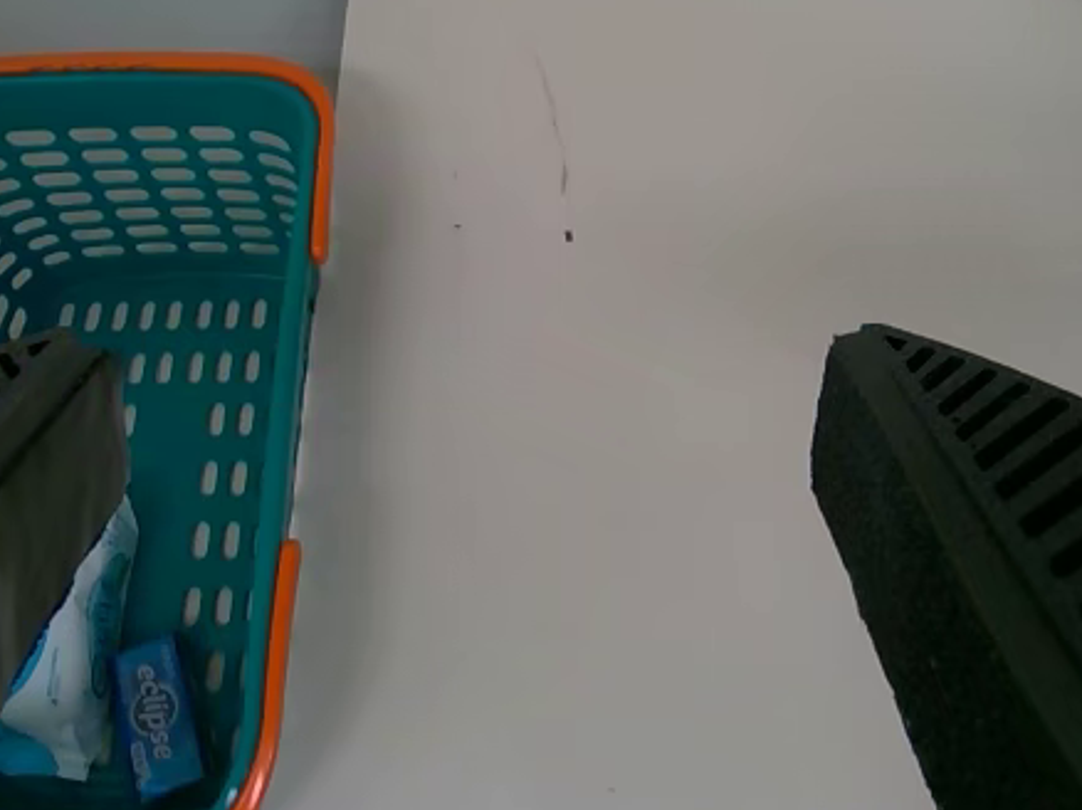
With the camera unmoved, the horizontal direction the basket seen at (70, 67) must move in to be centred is right.
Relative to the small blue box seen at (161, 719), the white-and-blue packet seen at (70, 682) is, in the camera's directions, 4.1 centimetres to the left, 2.6 centimetres up and 1.6 centimetres back.
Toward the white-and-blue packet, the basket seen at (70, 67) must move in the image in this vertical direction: down.
